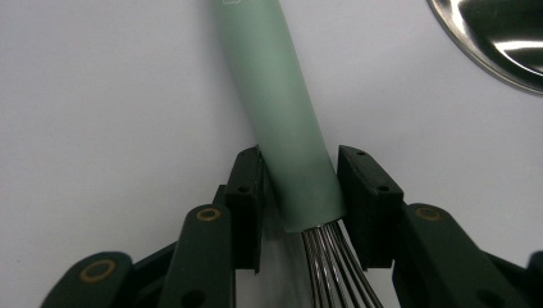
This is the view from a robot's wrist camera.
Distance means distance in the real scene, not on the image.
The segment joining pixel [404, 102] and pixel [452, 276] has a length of 0.090 m.
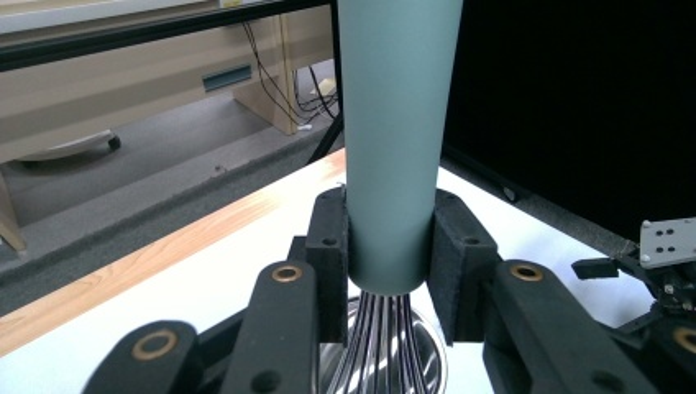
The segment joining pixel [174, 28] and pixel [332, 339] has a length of 1.144 m.
